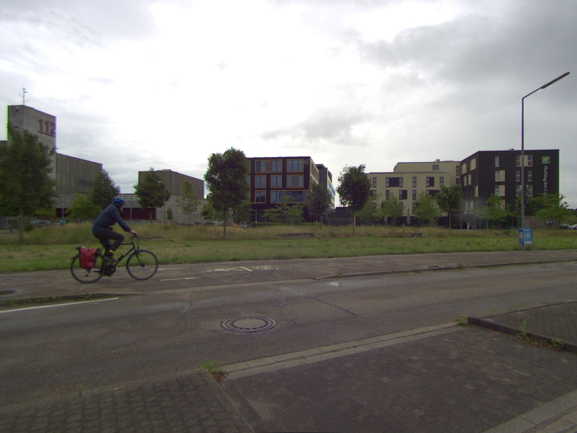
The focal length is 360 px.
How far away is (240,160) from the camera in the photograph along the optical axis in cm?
2771

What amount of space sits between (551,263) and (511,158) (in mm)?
72263

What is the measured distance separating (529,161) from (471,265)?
250 feet

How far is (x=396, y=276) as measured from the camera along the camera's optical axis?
983 cm

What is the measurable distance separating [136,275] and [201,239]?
18373 mm

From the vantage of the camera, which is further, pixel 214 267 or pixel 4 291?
pixel 214 267

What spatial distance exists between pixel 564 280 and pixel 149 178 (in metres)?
55.5

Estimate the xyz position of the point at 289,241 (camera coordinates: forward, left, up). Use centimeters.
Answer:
(2295, -6, -157)

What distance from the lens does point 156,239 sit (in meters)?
24.6

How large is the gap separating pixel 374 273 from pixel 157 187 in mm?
51242

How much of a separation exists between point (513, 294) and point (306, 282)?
4.61 metres

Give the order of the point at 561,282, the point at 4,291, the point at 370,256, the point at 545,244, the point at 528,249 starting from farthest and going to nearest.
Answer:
the point at 545,244, the point at 528,249, the point at 370,256, the point at 561,282, the point at 4,291

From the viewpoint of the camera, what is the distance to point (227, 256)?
1336cm

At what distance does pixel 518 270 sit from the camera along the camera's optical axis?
10953mm

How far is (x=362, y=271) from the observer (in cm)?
1039

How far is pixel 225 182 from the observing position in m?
26.9

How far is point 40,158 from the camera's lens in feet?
73.4

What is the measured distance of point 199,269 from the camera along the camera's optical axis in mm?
10486

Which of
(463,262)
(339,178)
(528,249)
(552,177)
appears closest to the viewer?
(463,262)

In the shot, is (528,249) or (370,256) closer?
(370,256)

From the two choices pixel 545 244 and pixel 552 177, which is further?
pixel 552 177

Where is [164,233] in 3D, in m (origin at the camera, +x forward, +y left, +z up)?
(27.77, 9.55, -1.29)

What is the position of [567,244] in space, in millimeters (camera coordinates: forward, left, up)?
(20859, -16808, -1648)
